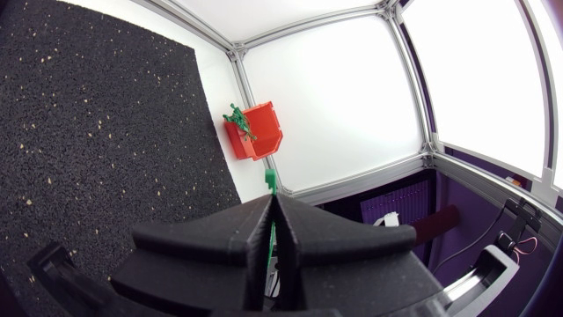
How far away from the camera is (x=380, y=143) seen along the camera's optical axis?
2.614 ft

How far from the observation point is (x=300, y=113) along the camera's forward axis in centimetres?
84.1

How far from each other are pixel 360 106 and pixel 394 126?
0.19 metres

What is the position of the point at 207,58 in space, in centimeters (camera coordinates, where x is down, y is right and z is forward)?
(-27.6, -21.5, 58.1)

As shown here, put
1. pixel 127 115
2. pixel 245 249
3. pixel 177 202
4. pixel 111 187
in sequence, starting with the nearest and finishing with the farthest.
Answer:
1. pixel 245 249
2. pixel 111 187
3. pixel 127 115
4. pixel 177 202

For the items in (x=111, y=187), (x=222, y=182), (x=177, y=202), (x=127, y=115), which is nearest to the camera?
(x=111, y=187)

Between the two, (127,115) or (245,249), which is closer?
(245,249)

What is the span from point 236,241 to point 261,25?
83.0 centimetres

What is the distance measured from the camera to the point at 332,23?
74.2 centimetres

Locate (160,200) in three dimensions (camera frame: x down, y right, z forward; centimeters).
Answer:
(8.4, -16.6, 25.3)

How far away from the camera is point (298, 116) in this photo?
84.4 cm

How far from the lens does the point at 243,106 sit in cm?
81.4

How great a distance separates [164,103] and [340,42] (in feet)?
2.46

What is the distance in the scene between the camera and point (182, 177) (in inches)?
12.58

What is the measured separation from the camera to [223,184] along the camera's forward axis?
1.492 feet

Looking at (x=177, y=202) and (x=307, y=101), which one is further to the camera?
(x=307, y=101)

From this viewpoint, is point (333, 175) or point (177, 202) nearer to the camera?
point (177, 202)

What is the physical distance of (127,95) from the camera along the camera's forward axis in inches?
9.16

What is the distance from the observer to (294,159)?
88.0 centimetres

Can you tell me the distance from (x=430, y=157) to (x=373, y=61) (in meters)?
0.51

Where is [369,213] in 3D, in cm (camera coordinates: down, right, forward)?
(99.9, 138.1, 249.4)

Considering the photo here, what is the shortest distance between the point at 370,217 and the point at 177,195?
9.445ft

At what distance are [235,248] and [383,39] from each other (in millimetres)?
977
